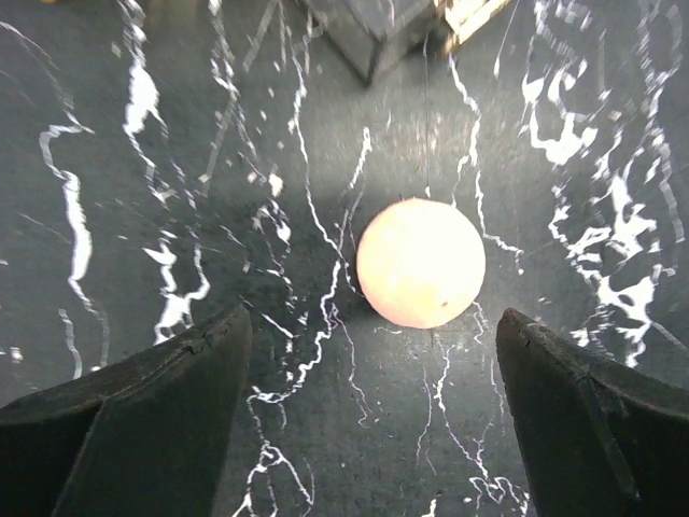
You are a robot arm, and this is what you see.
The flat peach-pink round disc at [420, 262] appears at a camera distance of 20.4 cm.
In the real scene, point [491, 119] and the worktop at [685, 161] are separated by 9.6 cm, point to point.
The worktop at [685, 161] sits 20.8 cm from the camera.
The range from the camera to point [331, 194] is 21.5 cm.
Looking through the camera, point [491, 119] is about 20.9 cm away.
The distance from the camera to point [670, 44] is 20.1 cm.
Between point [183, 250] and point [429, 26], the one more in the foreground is point [429, 26].
